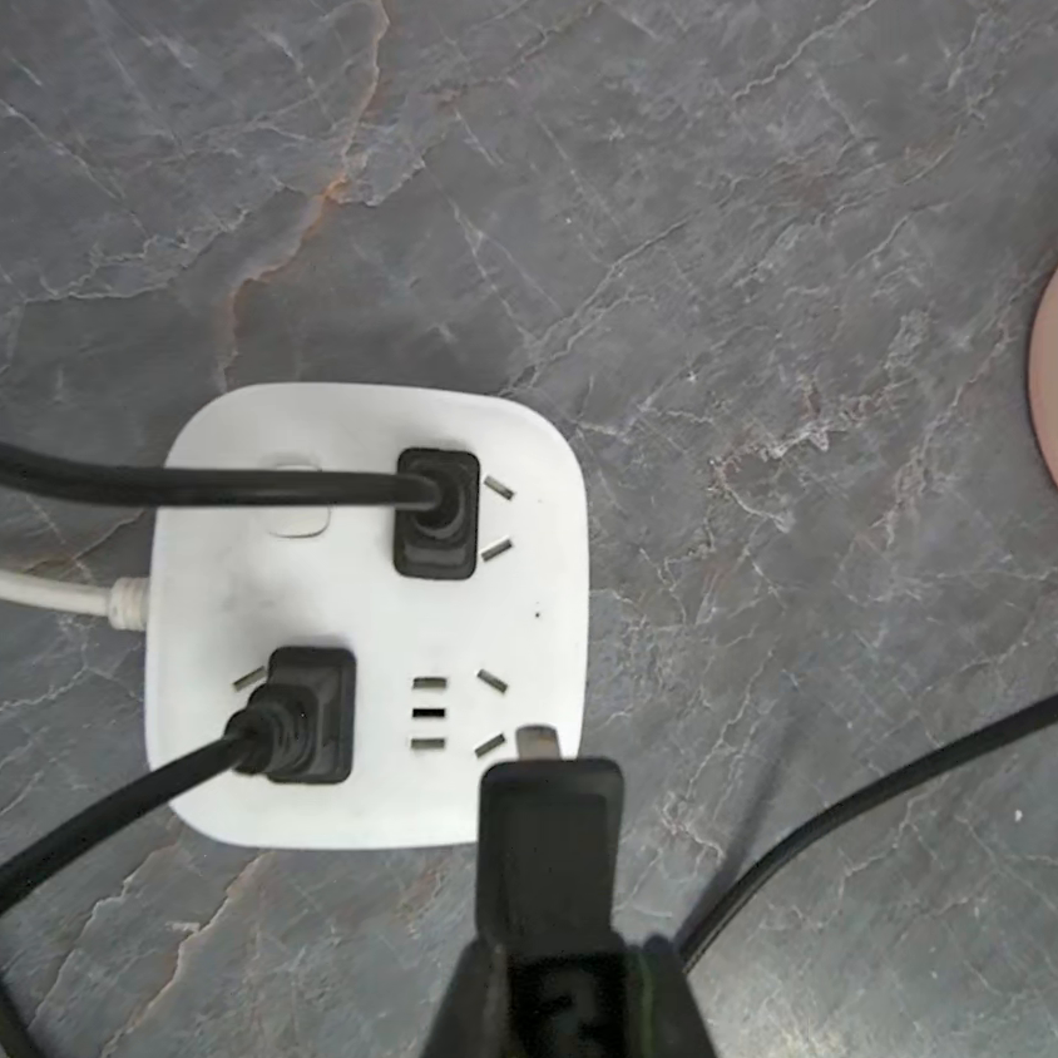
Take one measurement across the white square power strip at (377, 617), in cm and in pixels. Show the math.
True size ≈ 9.7 cm
Edges: (149, 609), (586, 626)
Size in pixels = √((586 − 149)² + (626 − 609)²) = 437 px
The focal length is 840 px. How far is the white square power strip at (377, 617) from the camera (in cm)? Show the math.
Depth = focal length × true size ÷ size in pixels = 840 × 9.7 ÷ 437 = 18.6 cm
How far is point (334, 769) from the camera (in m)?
0.182
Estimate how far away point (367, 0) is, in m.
0.231
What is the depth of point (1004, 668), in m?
0.248
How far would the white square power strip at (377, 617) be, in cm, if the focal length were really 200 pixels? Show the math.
Depth = focal length × true size ÷ size in pixels = 200 × 9.7 ÷ 437 = 4.4 cm
